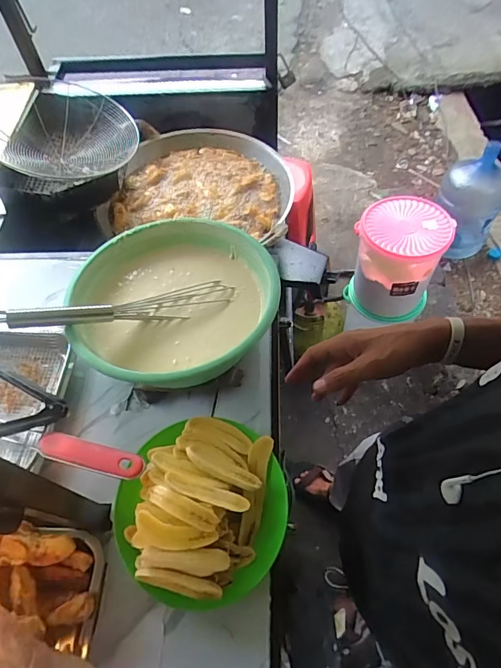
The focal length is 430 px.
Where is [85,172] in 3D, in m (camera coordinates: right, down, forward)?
(-0.356, -0.347, 0.930)

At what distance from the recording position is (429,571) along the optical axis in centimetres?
35.2

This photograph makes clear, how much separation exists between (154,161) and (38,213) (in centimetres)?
30.7

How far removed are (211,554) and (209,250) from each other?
45.7 cm

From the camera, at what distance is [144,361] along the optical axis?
23.99 inches

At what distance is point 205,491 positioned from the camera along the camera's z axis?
19.64 inches

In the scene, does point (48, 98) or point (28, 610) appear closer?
point (28, 610)

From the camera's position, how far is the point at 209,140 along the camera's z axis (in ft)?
3.406

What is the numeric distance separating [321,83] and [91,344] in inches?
99.32

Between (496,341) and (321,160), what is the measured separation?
201.8 centimetres

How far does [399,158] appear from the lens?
222.0 cm

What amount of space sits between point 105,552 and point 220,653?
0.182 m

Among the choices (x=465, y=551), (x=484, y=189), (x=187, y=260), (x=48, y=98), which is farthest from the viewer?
(x=484, y=189)

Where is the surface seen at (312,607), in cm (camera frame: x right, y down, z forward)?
(12.3, 54.1, 85.5)

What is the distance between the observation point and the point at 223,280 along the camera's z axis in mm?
676

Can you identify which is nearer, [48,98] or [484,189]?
[48,98]

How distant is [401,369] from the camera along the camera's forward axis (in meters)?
0.442

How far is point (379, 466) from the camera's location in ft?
1.760

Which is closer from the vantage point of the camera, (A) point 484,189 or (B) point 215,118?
(B) point 215,118

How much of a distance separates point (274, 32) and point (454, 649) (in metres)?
1.146

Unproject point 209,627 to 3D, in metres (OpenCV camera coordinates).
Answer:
(-0.048, 0.339, 0.498)

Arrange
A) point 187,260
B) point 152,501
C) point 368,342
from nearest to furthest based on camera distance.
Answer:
point 368,342 < point 152,501 < point 187,260

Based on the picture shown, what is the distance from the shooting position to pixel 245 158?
1.013 meters
